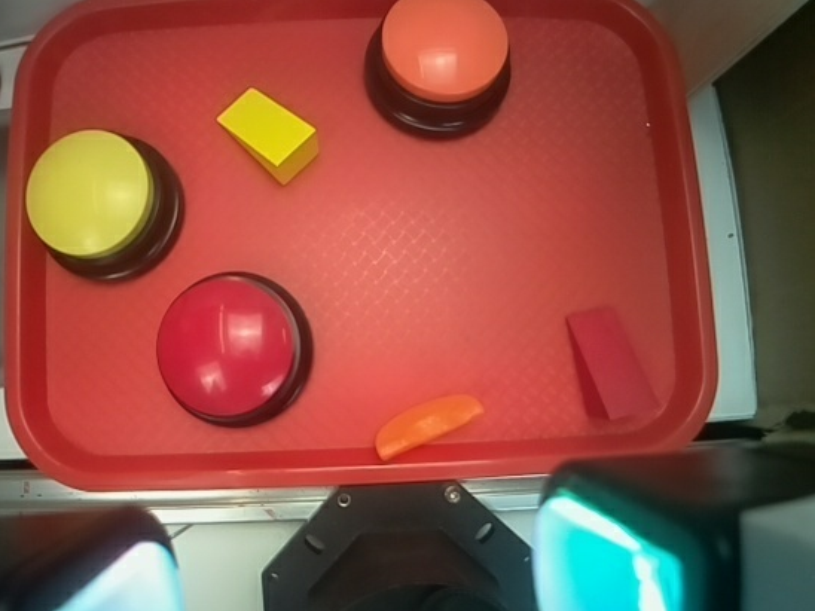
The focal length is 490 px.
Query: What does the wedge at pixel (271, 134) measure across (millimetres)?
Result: 35 mm
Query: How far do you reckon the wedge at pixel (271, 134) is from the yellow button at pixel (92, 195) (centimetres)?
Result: 10.7 cm
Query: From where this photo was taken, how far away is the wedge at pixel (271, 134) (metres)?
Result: 0.285 m
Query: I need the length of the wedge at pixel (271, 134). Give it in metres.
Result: 0.059 m
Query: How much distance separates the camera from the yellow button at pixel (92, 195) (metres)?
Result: 0.265 m
